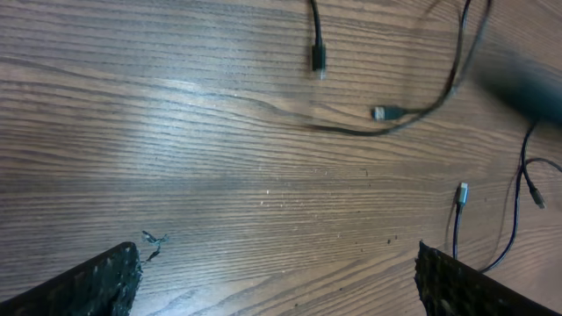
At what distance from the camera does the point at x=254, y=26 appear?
235mm

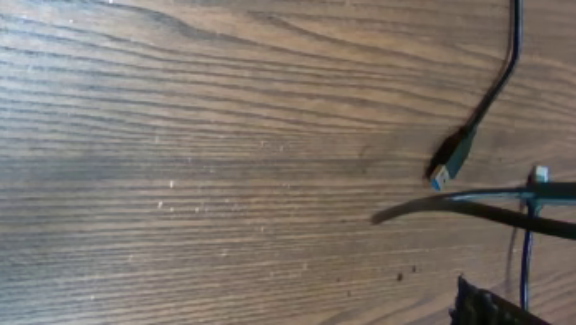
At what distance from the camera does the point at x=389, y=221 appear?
345mm

